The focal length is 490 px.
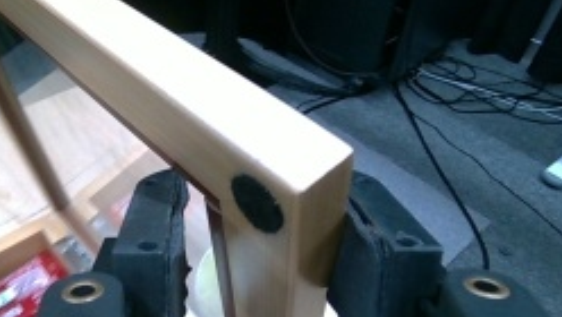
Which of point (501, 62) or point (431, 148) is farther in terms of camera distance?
point (501, 62)

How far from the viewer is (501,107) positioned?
72.08 inches

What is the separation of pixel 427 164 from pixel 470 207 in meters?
0.185

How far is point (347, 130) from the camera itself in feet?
5.369

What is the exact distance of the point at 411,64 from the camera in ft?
5.961

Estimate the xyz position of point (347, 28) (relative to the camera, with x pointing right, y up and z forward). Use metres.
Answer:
(0.204, 0.411, 1.613)

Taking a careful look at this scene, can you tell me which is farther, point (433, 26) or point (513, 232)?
point (433, 26)

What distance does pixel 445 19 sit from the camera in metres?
1.822

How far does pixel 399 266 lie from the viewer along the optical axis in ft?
0.238

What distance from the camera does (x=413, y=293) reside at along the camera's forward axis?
0.245 feet

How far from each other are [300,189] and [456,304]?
26 millimetres

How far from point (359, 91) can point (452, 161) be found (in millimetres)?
400

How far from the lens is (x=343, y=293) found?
8.4 cm

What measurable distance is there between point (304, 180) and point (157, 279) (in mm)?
26

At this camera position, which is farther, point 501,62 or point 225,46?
point 501,62

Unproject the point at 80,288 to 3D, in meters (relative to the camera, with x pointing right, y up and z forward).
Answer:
(-0.028, -0.018, 0.065)

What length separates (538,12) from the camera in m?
1.935

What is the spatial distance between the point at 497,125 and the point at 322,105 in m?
0.575

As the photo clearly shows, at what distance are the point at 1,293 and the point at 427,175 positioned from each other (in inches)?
53.40

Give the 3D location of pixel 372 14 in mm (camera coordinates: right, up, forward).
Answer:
(273, 438, 1568)

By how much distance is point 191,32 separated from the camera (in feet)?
5.446

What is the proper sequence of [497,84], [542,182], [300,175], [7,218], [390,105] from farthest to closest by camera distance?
[497,84] > [390,105] > [542,182] > [7,218] > [300,175]

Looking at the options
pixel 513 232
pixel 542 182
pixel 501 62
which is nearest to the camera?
pixel 513 232
